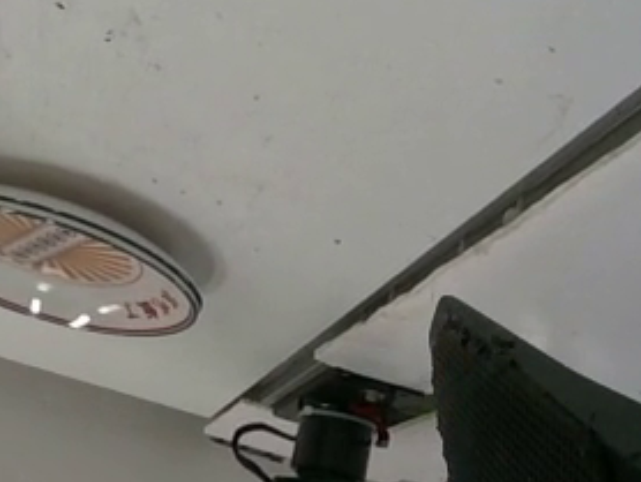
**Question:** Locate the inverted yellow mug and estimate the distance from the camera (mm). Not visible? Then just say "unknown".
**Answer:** unknown

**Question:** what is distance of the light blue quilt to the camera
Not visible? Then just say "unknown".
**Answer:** unknown

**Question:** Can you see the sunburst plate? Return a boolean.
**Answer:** True

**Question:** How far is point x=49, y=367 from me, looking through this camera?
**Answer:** 932 millimeters.

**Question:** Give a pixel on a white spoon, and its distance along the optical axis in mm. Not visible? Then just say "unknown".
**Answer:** unknown

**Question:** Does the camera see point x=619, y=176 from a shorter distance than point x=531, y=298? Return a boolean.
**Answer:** True

